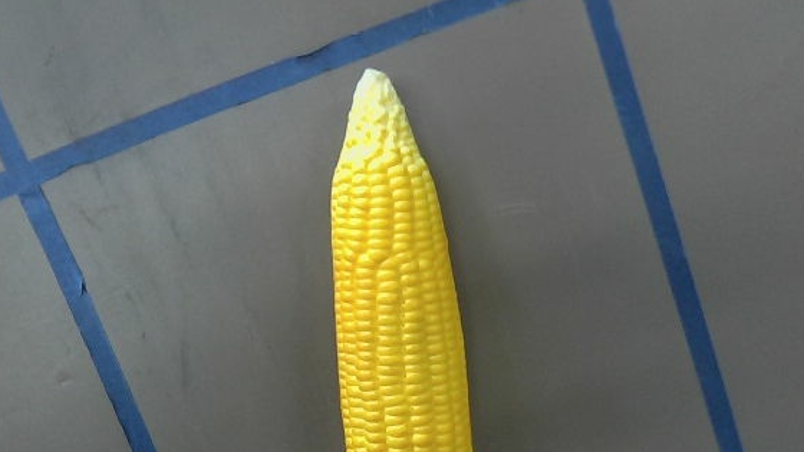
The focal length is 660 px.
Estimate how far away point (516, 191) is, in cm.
26.9
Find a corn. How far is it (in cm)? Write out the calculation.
Pixel: (404, 402)
Edge pixels: (336, 321), (458, 310)
Span in the image = √((458 − 336)² + (321 − 310)²) = 122 px
Actual span ≈ 4.5 cm
Depth = focal length × actual span / span in the image = 660 × 4.5 / 122 = 24.3 cm
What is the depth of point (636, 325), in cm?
27.7
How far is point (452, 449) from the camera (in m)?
0.24
